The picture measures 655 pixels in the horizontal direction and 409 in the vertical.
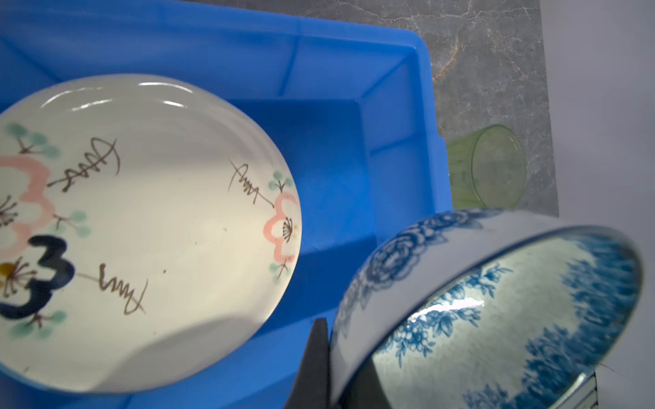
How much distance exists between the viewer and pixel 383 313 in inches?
2.43

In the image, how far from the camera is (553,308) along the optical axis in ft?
0.336

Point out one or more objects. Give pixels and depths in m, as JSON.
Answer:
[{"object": "cream plate", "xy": [159, 230], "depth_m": 0.175}, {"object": "thick dark-blue brush stroke", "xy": [58, 265], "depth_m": 0.148}]

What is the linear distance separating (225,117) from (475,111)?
0.351 metres

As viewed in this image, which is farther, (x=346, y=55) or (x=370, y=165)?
(x=370, y=165)

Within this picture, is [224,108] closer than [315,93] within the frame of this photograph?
Yes

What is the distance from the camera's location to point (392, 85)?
0.707 feet

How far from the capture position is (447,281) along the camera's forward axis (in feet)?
0.186

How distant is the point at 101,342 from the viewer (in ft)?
0.515

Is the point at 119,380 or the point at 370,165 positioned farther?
the point at 370,165

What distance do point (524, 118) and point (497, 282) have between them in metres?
0.407

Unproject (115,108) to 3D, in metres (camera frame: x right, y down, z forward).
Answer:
(-0.150, -0.060, 0.159)

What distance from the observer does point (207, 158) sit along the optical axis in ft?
0.610

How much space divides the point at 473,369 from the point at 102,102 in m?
0.269

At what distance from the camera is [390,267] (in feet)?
0.234

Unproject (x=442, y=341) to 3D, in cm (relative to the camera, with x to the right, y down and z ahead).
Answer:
(6.0, 7.1, 12.4)

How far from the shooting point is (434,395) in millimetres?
117

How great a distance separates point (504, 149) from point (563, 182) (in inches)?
12.29
